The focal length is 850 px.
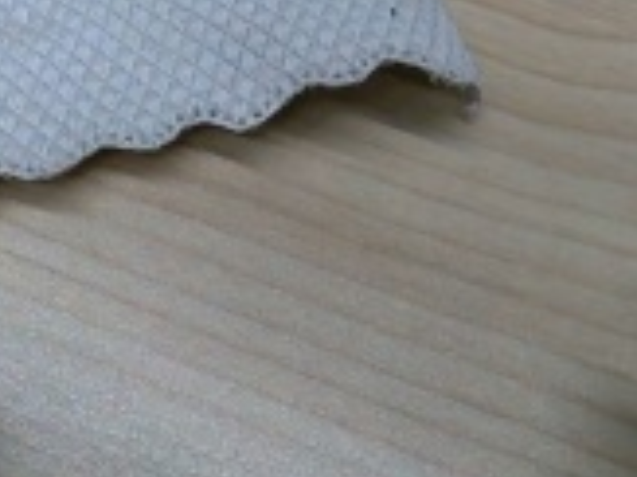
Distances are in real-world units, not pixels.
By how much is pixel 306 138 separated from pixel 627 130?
45mm

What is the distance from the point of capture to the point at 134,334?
0.338ft

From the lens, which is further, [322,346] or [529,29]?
[529,29]

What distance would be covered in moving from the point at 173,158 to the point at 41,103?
0.070ft

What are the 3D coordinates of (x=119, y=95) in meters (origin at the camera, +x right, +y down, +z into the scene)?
(-0.029, -0.020, 0.120)

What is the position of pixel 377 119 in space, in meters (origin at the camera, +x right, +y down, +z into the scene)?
(0.008, -0.017, 0.123)

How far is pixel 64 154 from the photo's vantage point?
0.115 metres

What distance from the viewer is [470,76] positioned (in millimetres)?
123

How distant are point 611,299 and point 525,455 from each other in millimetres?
24

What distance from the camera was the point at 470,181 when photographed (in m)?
0.118

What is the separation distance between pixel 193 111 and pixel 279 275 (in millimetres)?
27

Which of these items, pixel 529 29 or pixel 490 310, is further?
pixel 529 29

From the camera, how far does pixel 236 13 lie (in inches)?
4.83

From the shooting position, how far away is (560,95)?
0.127 metres

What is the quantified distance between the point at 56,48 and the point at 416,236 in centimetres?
6.0

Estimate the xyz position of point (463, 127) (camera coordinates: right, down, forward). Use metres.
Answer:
(0.020, -0.016, 0.123)

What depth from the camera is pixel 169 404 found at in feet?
0.325

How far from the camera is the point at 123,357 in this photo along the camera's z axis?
0.333 ft

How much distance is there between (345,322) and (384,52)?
3.8 centimetres

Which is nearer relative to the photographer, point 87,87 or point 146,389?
point 146,389

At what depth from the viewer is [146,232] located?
0.111 meters
